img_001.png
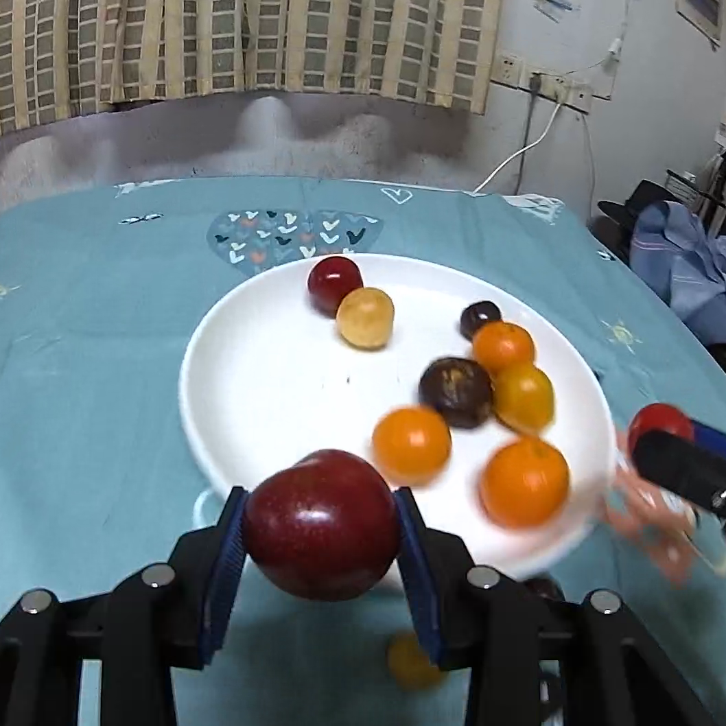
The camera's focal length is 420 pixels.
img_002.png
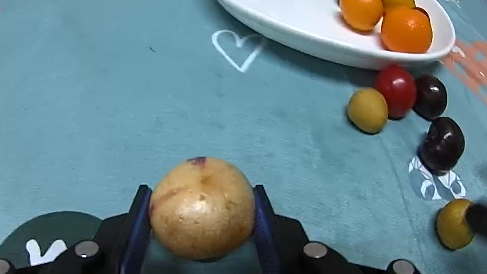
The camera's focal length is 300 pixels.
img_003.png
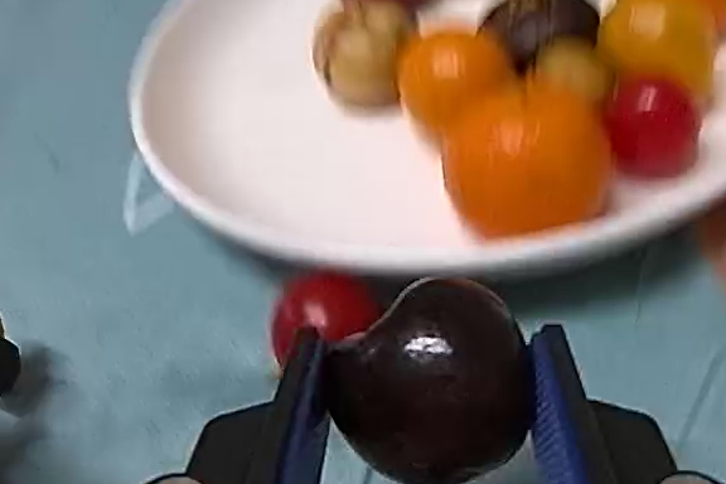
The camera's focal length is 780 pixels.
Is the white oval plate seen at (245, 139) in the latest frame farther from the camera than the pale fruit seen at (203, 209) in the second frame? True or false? true
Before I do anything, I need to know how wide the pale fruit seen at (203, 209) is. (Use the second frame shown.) 3.7cm
